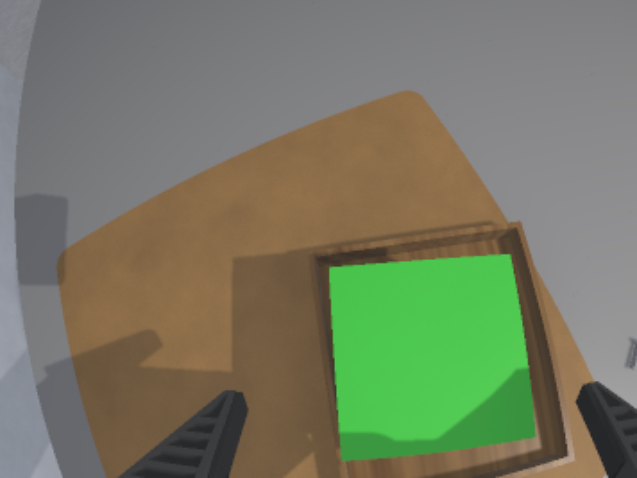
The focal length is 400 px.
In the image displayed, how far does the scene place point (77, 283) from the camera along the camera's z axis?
22.1 centimetres

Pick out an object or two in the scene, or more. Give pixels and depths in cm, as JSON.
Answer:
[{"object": "block", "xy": [428, 357], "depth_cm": 11.8}]

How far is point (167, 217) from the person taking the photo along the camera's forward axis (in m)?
0.229

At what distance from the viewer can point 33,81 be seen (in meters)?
0.325

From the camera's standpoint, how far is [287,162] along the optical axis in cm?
23.2

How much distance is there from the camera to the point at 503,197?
0.208m

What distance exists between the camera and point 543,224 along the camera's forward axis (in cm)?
19.9

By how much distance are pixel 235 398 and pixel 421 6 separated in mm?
311

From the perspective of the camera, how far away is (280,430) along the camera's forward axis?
0.573 ft

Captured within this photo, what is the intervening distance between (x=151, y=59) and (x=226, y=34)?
6.6 cm

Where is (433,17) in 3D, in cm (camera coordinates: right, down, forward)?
(8.4, -17.7, 27.5)

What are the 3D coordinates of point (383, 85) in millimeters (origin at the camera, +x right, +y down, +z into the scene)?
(40, -102, 249)

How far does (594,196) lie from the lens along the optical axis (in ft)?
0.661

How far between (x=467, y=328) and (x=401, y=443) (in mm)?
42
